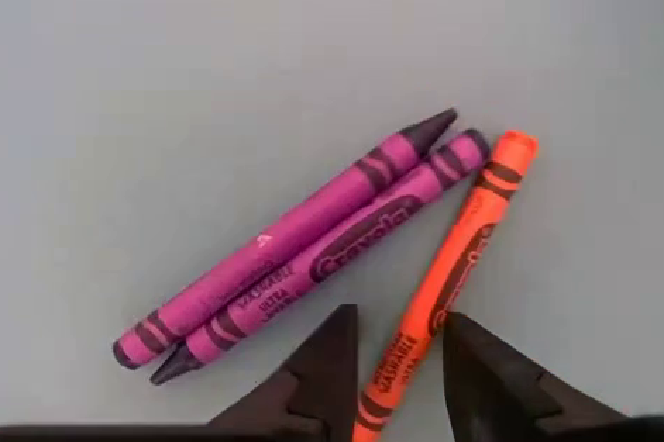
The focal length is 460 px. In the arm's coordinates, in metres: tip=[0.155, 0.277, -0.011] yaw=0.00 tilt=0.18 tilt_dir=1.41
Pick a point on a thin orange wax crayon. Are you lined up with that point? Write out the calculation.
Thin orange wax crayon: pixel (441, 286)
Going straight down, the gripper lands at: (393, 332)
Error right in the picture ~ 0.010 m
Error up in the picture ~ 0.013 m
Picture right, in the arm's axes = (cos(yaw), sin(yaw)) = (cos(0.00), sin(0.00)) = (1.000, 0.000)
Picture up, in the arm's axes = (-sin(yaw), cos(yaw)) = (0.000, 1.000)
Move = error right * picture right + error up * picture up = 0.010 * (1.000, 0.000) + 0.013 * (0.000, 1.000) = (0.010, 0.013) m
Goal = tip + move = (0.155, 0.277) + (0.010, 0.013) = (0.165, 0.290) m
Distance to move = sqrt(0.010**2 + 0.013**2) = 0.016 m
Lined up (within 0.02 m)? 0.016 < 0.02, so yes
